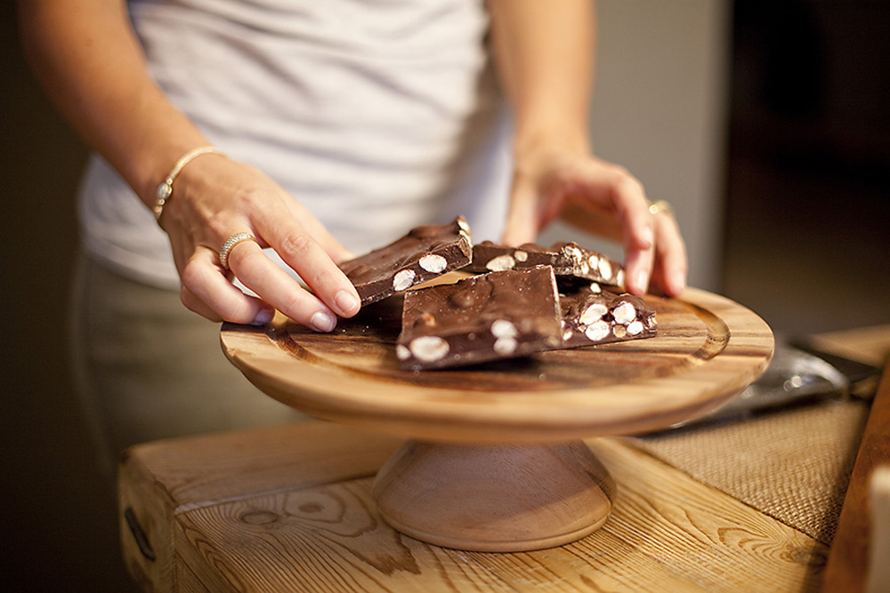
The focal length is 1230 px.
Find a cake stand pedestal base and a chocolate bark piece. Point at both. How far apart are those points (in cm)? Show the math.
Cake stand pedestal base: at (494, 494), depth ≈ 64.8 cm
Chocolate bark piece: at (480, 319), depth ≈ 63.1 cm
Difference across the image ≈ 9.3 cm
Depth difference = 64.8 − 63.1 = 1.7 cm
Straight-line distance = √(difference across the image² + depth difference²) = √(9.3² + 1.7²) = 9.5 cm
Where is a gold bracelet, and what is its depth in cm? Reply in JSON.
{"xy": [173, 174], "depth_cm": 76.7}
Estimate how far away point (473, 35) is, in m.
1.021
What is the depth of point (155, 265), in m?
0.945
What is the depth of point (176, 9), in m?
0.928
